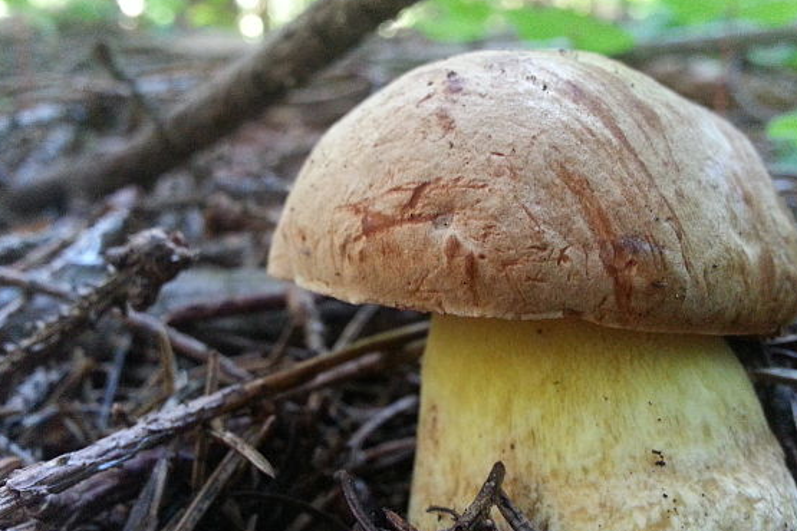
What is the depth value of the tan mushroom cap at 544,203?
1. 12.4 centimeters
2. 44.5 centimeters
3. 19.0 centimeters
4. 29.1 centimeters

1

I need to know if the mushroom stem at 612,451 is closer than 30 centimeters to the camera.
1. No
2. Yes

2

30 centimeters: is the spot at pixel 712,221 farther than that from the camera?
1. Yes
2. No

2

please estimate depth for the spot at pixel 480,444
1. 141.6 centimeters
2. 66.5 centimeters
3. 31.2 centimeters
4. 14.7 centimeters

4

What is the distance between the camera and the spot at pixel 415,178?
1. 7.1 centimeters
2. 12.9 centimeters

2

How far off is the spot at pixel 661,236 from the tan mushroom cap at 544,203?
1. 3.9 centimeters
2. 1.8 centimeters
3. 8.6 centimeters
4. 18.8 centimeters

2

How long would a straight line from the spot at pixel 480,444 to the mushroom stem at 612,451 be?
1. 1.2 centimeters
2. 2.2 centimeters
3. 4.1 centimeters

2

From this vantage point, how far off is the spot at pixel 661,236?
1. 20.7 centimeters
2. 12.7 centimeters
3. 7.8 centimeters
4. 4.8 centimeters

2

